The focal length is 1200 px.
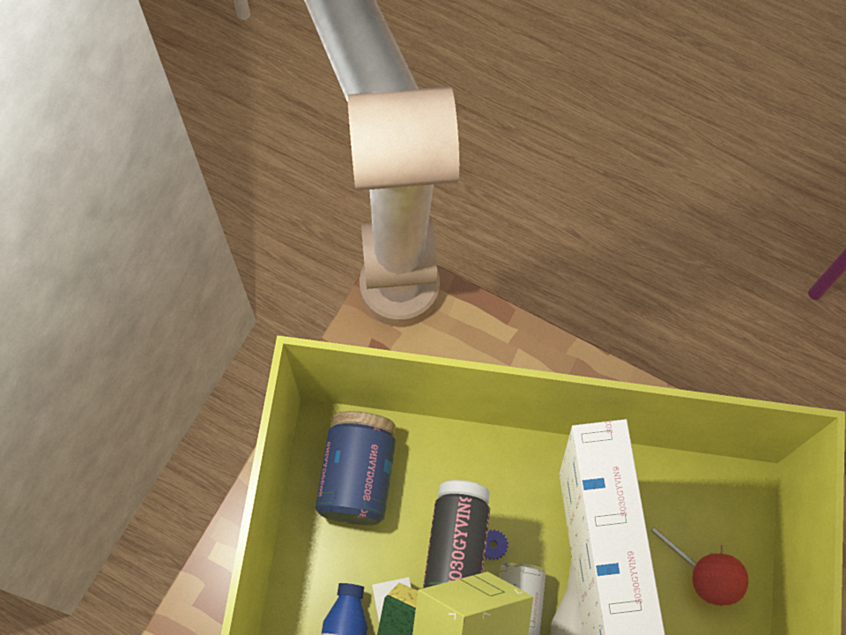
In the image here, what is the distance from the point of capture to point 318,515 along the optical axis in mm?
1421

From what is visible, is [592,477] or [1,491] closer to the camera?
[592,477]

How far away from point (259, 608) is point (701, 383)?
47.54 inches

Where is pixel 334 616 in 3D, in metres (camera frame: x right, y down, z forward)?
(-0.099, 0.335, 1.337)

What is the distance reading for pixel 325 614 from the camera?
1.38m

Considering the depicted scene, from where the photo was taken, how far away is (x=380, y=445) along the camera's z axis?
137.6 cm

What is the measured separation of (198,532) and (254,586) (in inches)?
37.00

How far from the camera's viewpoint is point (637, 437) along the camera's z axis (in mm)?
1426

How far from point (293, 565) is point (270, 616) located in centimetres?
6.4

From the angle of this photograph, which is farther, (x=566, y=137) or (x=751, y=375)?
(x=566, y=137)

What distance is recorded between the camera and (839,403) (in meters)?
2.29

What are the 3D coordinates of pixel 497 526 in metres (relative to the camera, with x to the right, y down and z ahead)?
(0.088, 0.248, 1.419)

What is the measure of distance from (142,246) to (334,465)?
19.12 inches

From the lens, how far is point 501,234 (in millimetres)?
2400

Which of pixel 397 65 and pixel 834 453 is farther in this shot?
pixel 834 453

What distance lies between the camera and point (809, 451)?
1.33 m

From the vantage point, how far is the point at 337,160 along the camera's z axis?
245.2cm
